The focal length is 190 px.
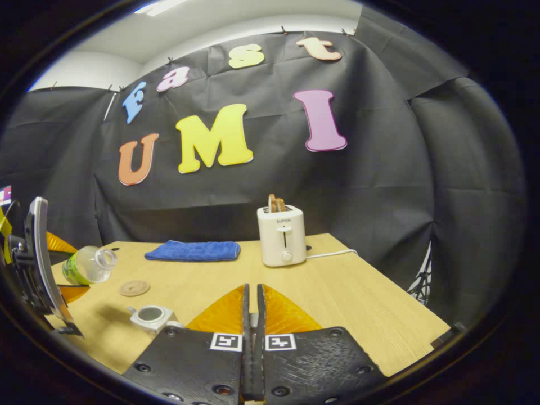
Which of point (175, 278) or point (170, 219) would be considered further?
point (170, 219)

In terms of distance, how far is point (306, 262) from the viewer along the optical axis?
47.4 cm

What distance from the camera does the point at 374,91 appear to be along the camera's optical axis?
0.534m

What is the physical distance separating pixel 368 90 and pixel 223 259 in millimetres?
970

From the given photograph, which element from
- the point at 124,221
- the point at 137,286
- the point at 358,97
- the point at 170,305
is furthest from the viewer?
the point at 124,221

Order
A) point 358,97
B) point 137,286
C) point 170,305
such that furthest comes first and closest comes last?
point 358,97, point 137,286, point 170,305

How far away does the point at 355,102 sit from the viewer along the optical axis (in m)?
0.569

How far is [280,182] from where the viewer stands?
669 millimetres

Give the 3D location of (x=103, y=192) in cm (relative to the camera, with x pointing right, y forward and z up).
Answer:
(-104.0, 76.0, 8.3)

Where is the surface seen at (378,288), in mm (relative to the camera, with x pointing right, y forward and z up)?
(227, 277, -195)

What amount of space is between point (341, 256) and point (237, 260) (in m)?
0.320

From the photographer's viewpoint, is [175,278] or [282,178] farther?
[282,178]

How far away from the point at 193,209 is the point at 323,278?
0.589 meters

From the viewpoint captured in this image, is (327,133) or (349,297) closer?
(349,297)

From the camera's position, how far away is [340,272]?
1.268ft

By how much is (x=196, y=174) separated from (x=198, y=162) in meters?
0.060

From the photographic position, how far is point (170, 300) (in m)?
0.285

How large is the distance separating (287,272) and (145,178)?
817mm

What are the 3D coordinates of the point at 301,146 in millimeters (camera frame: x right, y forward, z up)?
(119, 634, 236)

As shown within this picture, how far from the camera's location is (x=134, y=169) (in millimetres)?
752

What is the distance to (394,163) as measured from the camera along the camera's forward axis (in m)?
0.557

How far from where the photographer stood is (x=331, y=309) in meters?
0.248

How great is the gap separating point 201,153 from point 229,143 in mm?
138
